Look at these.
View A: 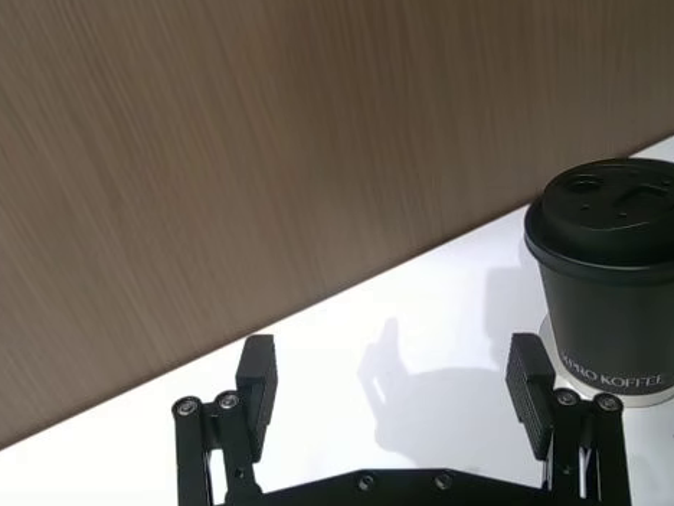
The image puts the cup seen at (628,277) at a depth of 21.8 cm.
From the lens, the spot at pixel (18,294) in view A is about 33.7 cm away.
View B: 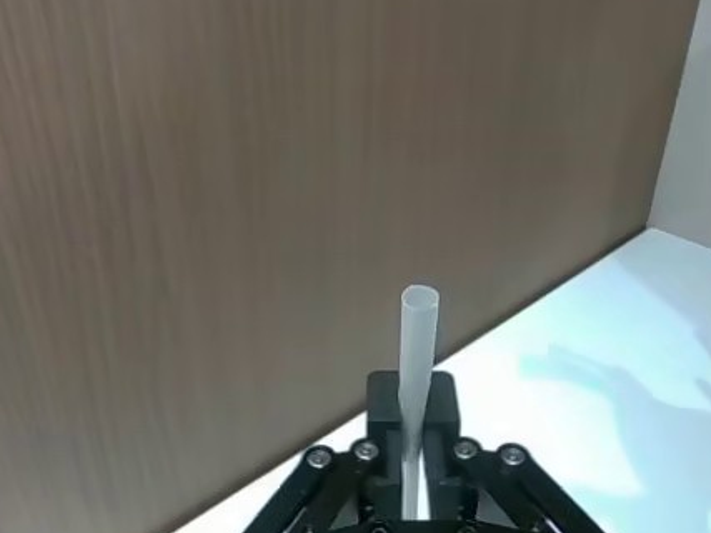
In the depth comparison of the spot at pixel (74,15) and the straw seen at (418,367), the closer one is the straw seen at (418,367).
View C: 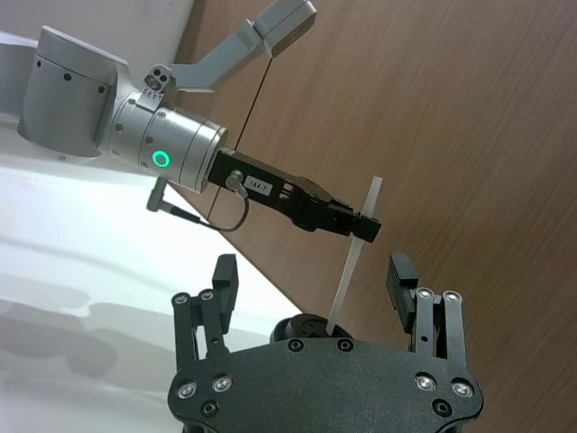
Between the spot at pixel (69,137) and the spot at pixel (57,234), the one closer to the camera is the spot at pixel (69,137).
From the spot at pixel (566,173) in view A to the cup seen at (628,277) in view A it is 5.8 cm.
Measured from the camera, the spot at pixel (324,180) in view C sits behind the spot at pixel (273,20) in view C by 43.6 cm.
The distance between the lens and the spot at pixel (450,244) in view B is 46.6 cm.
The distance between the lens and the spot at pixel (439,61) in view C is 56.1 cm.
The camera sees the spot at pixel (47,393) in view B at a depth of 29.1 cm.
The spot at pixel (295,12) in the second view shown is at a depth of 29.9 cm.
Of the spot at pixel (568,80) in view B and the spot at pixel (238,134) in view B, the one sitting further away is the spot at pixel (568,80) in view B.
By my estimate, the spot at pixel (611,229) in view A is 21.6 cm from the camera.
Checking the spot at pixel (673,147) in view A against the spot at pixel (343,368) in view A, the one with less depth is the spot at pixel (343,368) in view A.
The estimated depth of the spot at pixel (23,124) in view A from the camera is 30.1 cm.
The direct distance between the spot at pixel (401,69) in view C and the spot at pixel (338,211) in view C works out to 43.8 cm.
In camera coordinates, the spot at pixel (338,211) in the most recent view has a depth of 28.2 cm.
